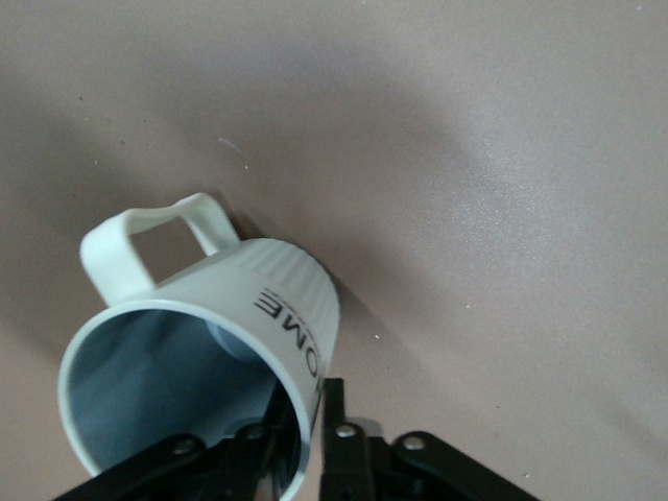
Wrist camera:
Find the depth of pixel (x=290, y=92).
A. 0.185 m
B. 0.047 m
C. 0.093 m
-> A.
Say the depth of pixel (x=401, y=282).
A. 0.105 m
B. 0.201 m
-> B.
Along the viewing direction, how far away is pixel (x=556, y=364)?
A. 0.201 m
B. 0.335 m
C. 0.120 m
-> A.
Could you estimate how far pixel (x=493, y=436) is from the camera?
A. 0.026 m
B. 0.052 m
C. 0.106 m
D. 0.216 m
-> D.
Range to pixel (x=346, y=452)?
A. 0.106 m
B. 0.069 m
-> A.
